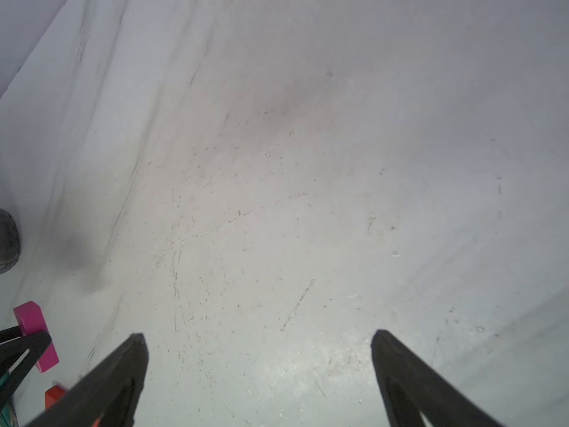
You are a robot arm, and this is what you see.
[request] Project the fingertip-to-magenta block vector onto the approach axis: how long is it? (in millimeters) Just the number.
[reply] 100
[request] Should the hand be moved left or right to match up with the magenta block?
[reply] left
